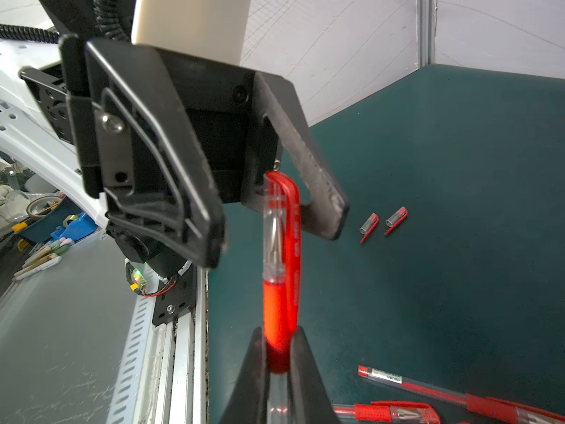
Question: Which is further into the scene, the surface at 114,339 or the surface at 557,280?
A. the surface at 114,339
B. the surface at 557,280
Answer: A

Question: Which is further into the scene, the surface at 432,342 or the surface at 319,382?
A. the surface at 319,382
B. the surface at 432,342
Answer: B

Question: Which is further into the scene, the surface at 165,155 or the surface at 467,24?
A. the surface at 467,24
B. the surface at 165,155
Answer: A

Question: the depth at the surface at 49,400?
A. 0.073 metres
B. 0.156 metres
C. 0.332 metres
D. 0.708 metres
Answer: C

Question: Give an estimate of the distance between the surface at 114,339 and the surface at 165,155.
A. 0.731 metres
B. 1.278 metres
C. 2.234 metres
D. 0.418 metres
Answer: D

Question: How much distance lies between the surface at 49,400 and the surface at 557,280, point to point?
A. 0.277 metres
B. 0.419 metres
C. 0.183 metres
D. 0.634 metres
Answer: D

